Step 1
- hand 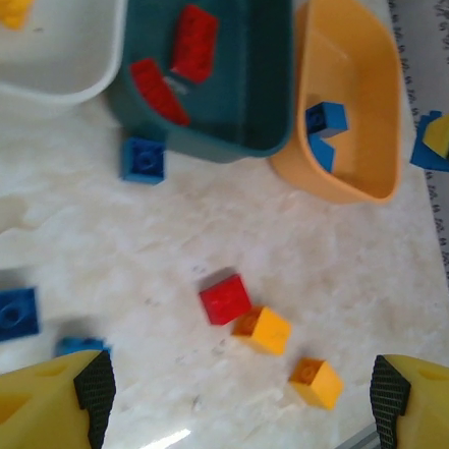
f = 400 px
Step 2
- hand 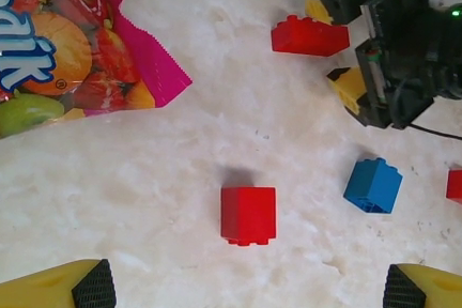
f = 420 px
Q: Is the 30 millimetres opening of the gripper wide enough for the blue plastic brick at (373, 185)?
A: no
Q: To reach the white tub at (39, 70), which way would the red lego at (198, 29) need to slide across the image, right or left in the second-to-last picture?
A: left
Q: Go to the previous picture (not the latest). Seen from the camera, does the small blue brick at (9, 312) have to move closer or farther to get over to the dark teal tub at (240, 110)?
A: farther
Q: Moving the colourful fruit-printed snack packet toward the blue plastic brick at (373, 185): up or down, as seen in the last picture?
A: down
